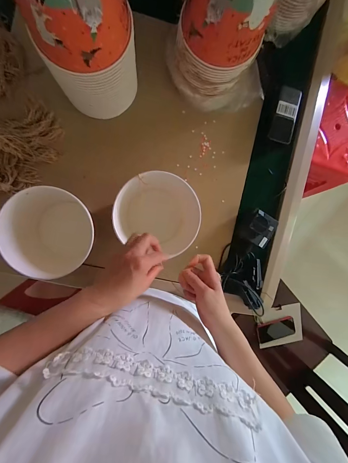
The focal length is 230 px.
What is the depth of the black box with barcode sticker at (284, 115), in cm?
55.3
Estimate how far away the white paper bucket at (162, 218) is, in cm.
48.7
